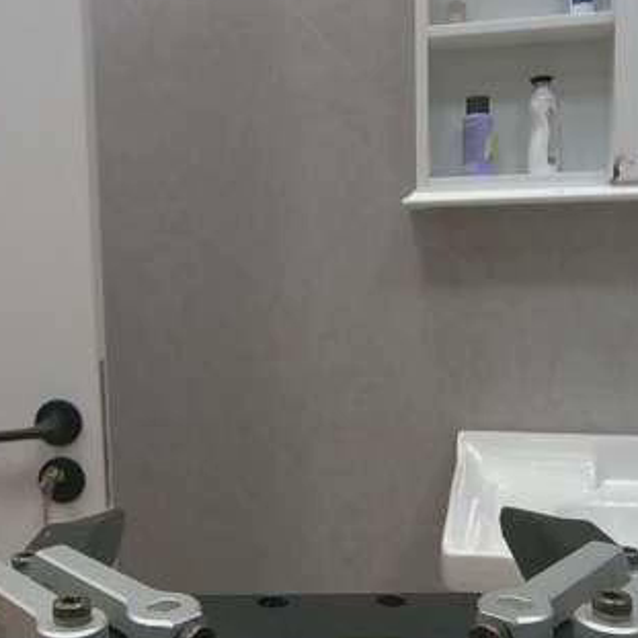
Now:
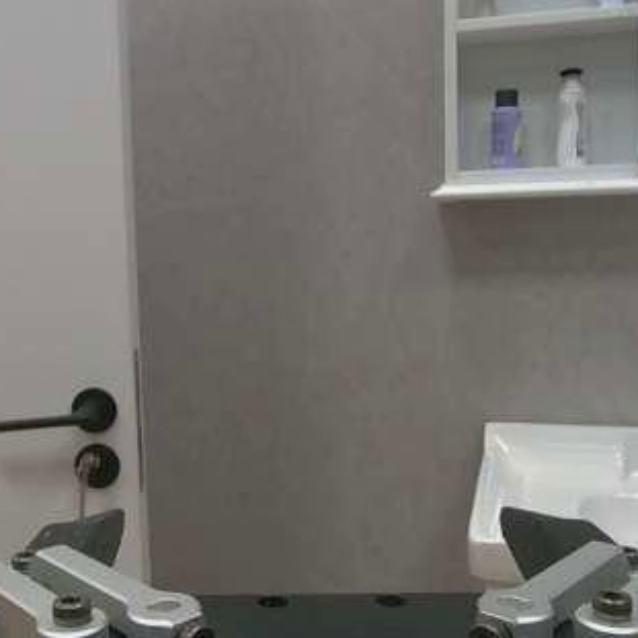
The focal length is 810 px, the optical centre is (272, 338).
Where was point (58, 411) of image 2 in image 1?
[21, 424]
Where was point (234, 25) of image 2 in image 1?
[203, 29]
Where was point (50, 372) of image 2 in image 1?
[13, 384]
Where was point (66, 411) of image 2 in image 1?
[29, 424]
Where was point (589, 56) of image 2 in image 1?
[559, 63]
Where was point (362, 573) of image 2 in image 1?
[334, 584]
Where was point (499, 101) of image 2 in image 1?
[470, 107]
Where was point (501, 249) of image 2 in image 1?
[472, 256]
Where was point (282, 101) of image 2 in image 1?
[251, 106]
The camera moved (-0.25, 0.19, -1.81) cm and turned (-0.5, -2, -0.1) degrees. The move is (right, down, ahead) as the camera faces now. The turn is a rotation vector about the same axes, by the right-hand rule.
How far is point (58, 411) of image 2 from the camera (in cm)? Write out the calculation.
In image 1: (21, 424)
Lens distortion: small
Without the rotation = (21, 424) rotated by (0.5, 2, 0.1) degrees = (52, 416)
Disparity in x = 52 - 58 = -6 px, too small to triangulate
Depth ~ 75.9 cm
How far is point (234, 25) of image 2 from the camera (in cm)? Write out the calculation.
In image 1: (203, 29)
Lens distortion: small
Without the rotation = (203, 29) rotated by (0.5, 2, 0.1) degrees = (232, 22)
Disparity in y = 22 - 25 = -3 px, too small to triangulate
Depth ~ 116.3 cm
